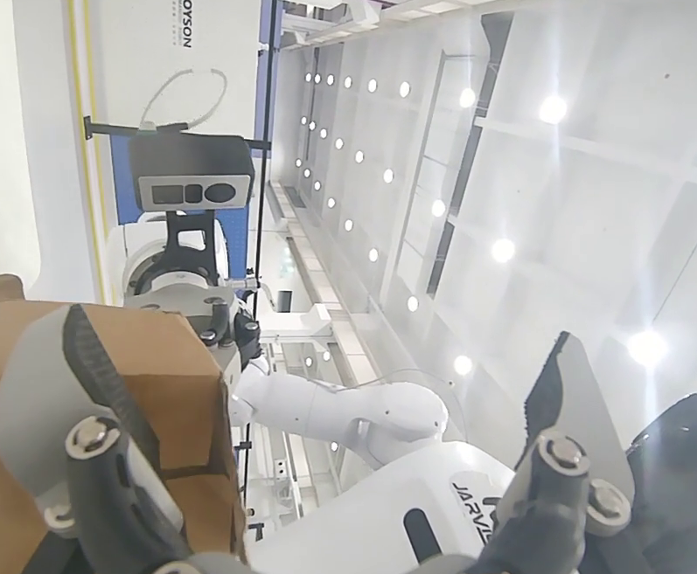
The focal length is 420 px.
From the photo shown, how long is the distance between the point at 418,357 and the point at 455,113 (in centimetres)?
378.7

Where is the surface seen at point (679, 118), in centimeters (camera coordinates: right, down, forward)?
(308.7, -157.7, 390.7)

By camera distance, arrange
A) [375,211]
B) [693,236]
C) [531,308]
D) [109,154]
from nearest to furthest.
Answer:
[109,154] < [693,236] < [531,308] < [375,211]

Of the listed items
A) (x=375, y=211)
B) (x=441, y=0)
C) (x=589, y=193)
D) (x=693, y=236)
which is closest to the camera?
(x=693, y=236)

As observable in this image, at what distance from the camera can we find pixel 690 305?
12.523ft

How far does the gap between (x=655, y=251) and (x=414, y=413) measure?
4.55 meters

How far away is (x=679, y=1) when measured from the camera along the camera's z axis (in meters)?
3.90

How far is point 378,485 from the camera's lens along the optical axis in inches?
17.49

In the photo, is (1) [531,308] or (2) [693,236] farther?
(1) [531,308]

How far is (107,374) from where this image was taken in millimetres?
96

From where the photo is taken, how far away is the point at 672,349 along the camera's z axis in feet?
12.85

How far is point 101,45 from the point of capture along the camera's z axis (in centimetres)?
239.7

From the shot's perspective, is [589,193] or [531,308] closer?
[589,193]

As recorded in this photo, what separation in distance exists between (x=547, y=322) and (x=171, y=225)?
5288 millimetres

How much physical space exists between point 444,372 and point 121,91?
17.592 ft

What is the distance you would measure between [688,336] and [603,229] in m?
1.33

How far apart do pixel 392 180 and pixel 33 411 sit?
7.69 m

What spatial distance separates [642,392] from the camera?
4.06 m

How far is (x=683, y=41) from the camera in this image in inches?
152.86

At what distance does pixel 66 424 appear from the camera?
0.08 metres

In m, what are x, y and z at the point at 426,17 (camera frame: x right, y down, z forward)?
(1.248, -4.318, 6.904)

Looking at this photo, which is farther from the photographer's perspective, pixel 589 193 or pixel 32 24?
pixel 589 193

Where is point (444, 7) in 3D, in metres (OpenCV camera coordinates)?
(1.375, -3.999, 6.149)
